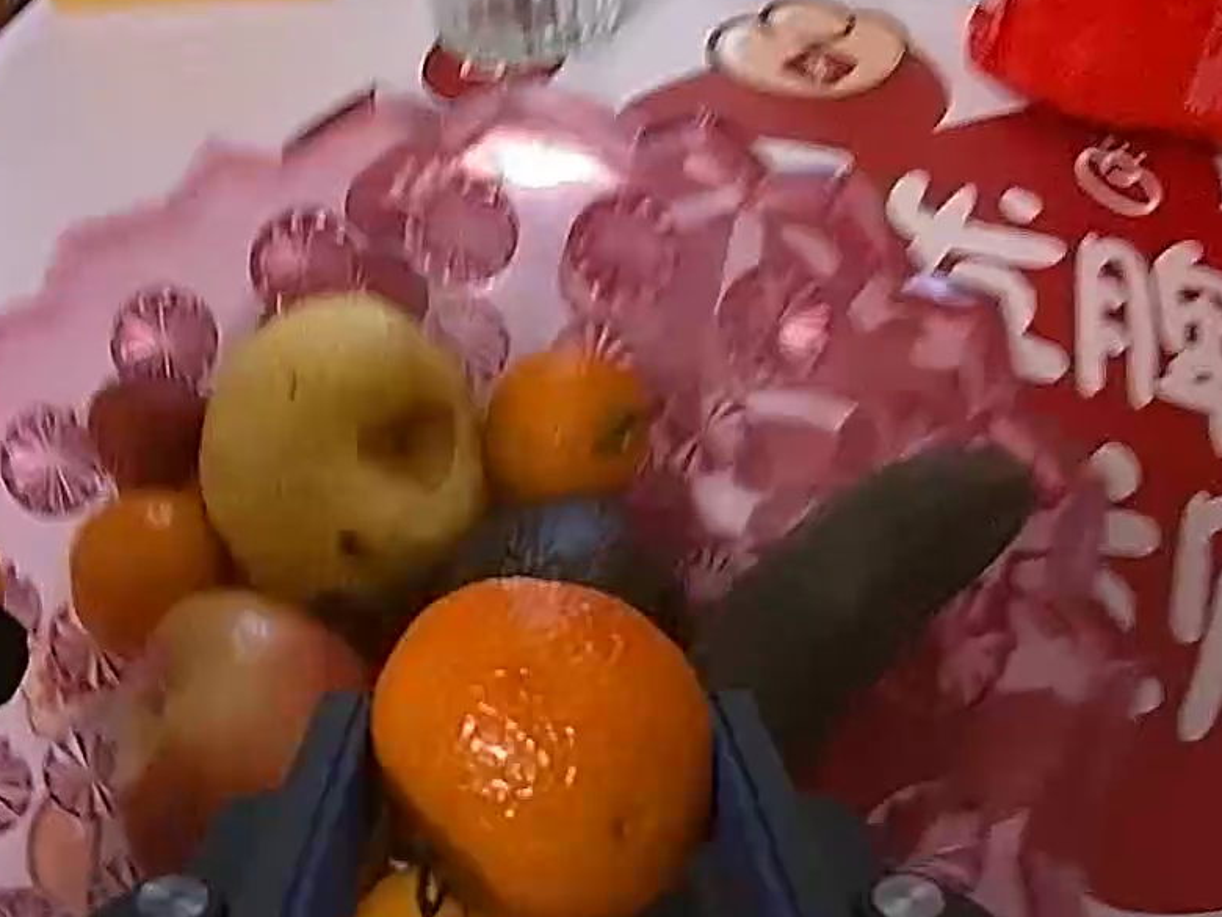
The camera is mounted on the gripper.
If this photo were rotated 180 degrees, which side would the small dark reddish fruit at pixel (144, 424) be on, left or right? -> right
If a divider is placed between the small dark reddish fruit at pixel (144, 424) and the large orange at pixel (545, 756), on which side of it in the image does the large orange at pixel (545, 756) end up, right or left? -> right
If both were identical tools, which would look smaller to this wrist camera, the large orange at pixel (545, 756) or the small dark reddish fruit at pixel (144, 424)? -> the small dark reddish fruit
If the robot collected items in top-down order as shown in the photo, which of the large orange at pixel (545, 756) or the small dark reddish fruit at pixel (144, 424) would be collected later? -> the large orange
